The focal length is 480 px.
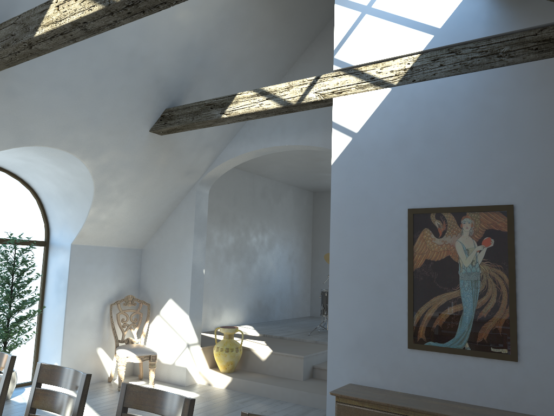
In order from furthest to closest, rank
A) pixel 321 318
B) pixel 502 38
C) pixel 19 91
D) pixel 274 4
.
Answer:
pixel 321 318, pixel 274 4, pixel 19 91, pixel 502 38

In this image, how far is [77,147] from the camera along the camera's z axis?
509cm

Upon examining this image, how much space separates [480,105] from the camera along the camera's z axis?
351cm

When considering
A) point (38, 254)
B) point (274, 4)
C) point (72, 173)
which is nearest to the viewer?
point (274, 4)

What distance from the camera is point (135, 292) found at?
701cm

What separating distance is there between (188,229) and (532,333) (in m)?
4.60

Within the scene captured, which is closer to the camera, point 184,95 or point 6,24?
point 6,24

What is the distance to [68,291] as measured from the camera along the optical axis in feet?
20.1

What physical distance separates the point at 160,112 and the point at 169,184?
1280mm

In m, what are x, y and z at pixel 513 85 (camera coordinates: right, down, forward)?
(1.67, -0.86, 3.40)

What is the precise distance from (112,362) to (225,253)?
2839mm

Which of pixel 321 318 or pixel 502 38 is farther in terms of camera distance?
pixel 321 318

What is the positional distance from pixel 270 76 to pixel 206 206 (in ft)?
6.77

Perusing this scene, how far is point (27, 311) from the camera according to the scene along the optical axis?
620cm

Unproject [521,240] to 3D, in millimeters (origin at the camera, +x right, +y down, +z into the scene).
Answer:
(1658, 222, 3249)

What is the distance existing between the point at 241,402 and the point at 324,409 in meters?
0.99

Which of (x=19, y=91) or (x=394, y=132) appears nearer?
(x=394, y=132)

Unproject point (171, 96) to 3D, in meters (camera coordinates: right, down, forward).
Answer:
(-1.16, -1.23, 5.30)

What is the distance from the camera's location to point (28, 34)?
3316 millimetres

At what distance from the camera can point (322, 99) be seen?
4.28m

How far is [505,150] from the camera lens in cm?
338

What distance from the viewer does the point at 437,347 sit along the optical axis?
11.3ft

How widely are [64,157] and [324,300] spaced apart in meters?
5.07
